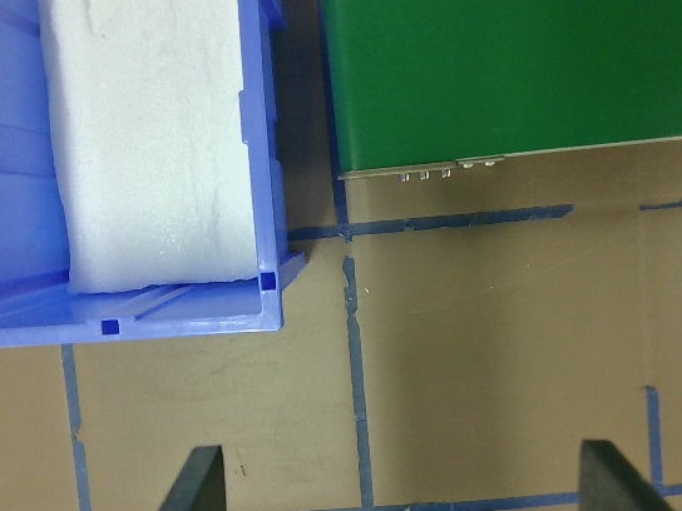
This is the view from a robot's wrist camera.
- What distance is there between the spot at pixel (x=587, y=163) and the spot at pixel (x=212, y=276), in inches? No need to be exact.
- About 12 in, straight-line.
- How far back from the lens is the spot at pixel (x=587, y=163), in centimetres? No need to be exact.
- 46 cm, roughly.
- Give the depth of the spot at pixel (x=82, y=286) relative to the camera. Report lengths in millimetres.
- About 449 mm.
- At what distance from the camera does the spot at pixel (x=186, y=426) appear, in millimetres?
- About 492 mm from the camera.
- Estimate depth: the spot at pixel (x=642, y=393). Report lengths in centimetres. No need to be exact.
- That's 47 cm.
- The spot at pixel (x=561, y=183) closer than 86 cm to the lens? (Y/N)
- Y
